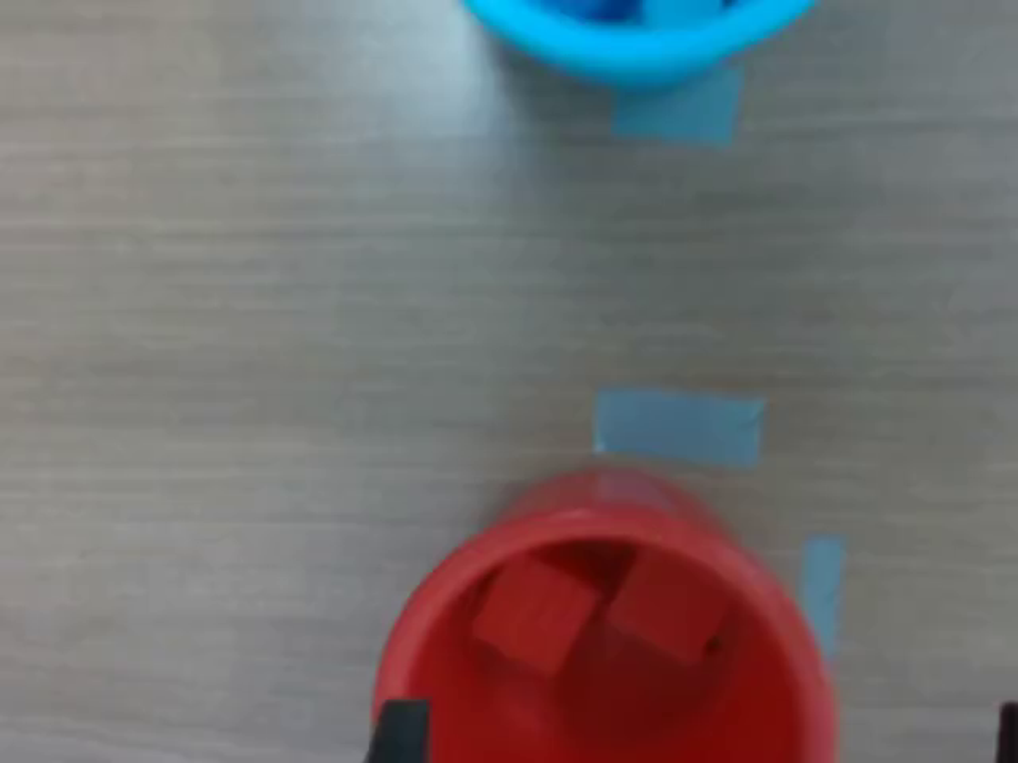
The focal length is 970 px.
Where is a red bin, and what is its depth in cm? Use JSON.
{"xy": [602, 627], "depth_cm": 27.0}
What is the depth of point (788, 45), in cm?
24.6
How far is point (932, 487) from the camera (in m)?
0.26
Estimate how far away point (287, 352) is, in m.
0.27
